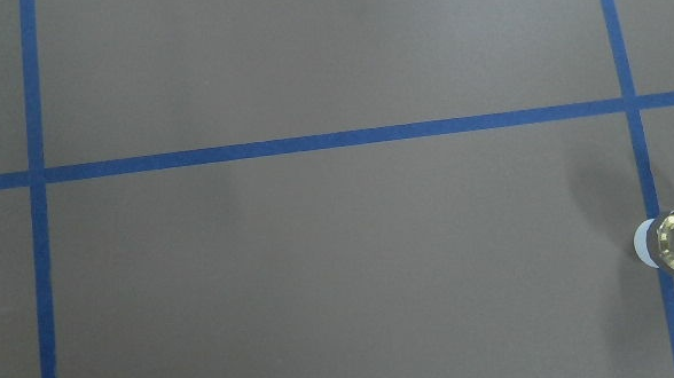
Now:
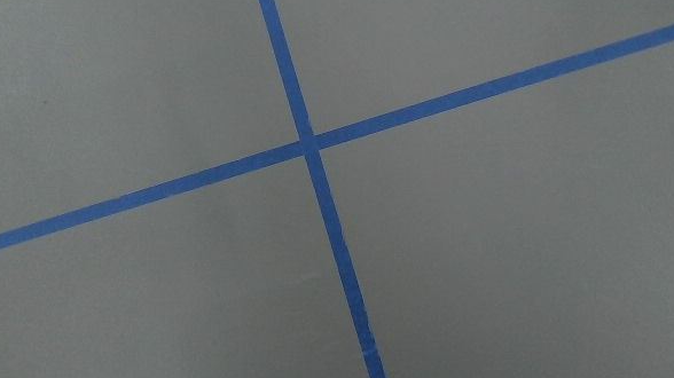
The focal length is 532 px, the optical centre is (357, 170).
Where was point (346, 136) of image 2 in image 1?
[76, 174]
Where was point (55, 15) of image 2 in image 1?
out of view
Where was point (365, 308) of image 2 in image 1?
[55, 352]
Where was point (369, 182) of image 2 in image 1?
[89, 224]
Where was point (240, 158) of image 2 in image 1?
out of view
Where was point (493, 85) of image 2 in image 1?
[233, 150]
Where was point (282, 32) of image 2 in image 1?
[36, 59]
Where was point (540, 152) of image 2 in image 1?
[264, 223]
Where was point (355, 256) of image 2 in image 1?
[58, 296]
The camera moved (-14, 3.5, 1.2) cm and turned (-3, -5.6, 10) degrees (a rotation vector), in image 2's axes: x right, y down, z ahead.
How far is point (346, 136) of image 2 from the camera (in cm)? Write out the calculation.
Same point in image 1: (76, 174)
Lens distortion: small
Corrected for the turn = (76, 174) rotated by (3, 5.6, -10) degrees = (142, 189)
Disparity in x = 142 - 346 = -204 px
Pixels from centre = 142 - 357 = -215 px
Depth = (focal length · move right - pixels from centre · move ahead) / disparity = (532 · (-14) - (-215) · 1.2) / (-204) = (-7448 - (-258)) / (-204) = -7190 / (-204) = 35.2 cm
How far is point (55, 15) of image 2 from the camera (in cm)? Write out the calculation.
Same point in image 1: out of view, so can't triangulate
Depth by eye ≈ 36.7 cm
